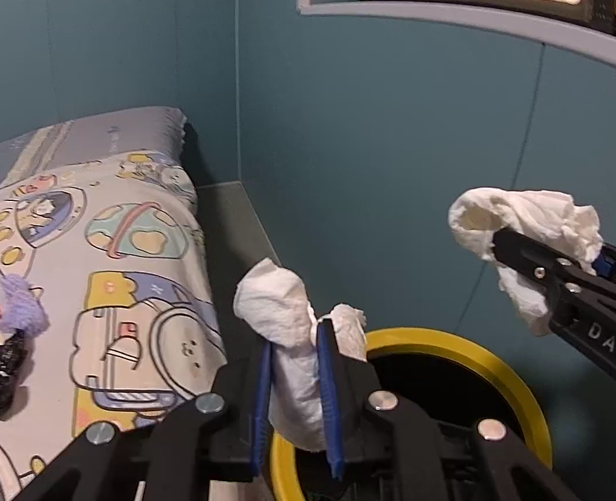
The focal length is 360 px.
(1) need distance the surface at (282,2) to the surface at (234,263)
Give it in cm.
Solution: About 91.1 centimetres.
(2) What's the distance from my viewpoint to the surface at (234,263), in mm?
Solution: About 1309 millimetres.
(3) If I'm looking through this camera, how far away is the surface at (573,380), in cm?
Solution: About 27.3 centimetres.
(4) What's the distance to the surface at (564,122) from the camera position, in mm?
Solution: About 249 millimetres.
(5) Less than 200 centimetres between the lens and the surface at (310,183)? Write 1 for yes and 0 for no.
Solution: 1
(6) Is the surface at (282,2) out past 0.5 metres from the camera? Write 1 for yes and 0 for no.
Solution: 1
